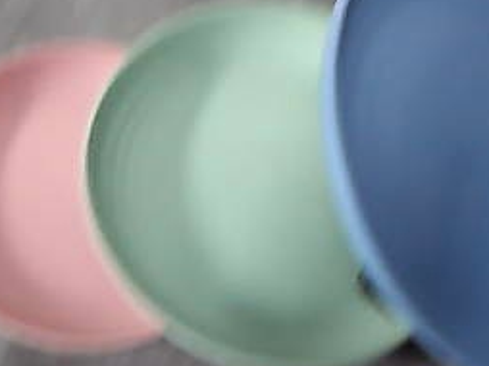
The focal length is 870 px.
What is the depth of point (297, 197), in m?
0.45
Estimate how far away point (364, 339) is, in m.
0.41
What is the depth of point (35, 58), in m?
0.55
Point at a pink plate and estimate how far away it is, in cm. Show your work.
Position in the image: (0, 205)
Edges: (8, 56), (46, 346)
Span in the image = √((46 - 8)² + (346 - 56)²) = 292 px
Physical span ≈ 18.5 cm
Distance from the camera = focal length × physical span / span in the image = 870 × 18.5 / 292 = 55.1 cm
